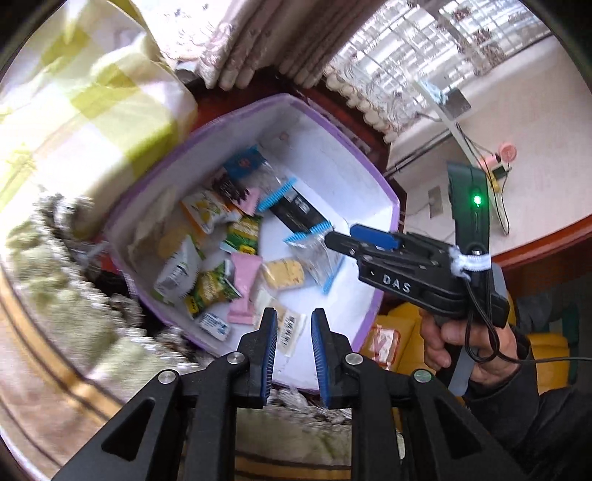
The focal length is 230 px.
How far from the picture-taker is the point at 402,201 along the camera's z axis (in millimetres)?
1301

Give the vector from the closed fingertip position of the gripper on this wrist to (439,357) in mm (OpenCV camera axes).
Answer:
(126, 53, 21)

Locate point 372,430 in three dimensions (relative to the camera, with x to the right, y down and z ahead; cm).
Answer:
(2.1, 4.6, 4.4)

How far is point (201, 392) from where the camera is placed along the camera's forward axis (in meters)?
0.06

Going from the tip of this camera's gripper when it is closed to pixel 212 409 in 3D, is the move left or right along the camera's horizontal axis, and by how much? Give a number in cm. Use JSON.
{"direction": "left", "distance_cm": 2.3}

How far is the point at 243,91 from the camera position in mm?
1047

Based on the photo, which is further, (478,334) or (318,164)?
(318,164)

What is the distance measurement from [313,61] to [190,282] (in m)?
1.46

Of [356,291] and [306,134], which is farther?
[306,134]

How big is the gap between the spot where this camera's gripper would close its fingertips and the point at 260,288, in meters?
0.15

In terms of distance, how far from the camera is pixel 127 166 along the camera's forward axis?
0.402 ft

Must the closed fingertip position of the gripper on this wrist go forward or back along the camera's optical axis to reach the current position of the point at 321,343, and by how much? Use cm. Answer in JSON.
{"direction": "back", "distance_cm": 4.2}

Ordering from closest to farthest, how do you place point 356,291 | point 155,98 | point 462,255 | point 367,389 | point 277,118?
1. point 367,389
2. point 462,255
3. point 155,98
4. point 356,291
5. point 277,118

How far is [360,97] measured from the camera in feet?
3.99

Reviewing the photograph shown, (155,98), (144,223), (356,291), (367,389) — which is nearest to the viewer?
(367,389)

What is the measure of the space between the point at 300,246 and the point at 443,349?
0.699 feet

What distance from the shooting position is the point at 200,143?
0.20 m

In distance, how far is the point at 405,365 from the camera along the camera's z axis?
72.4cm

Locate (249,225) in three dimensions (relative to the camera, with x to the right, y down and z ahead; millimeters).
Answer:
(-55, -38, 292)

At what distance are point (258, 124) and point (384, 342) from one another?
0.86m

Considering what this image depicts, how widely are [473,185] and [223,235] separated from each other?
260 mm

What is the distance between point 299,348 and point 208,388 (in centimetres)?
23.9

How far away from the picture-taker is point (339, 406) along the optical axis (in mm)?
63

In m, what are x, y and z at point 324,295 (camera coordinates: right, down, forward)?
(0.046, 0.058, 0.322)

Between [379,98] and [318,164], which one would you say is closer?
[318,164]

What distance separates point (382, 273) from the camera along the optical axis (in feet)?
0.50

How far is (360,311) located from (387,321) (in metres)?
0.79
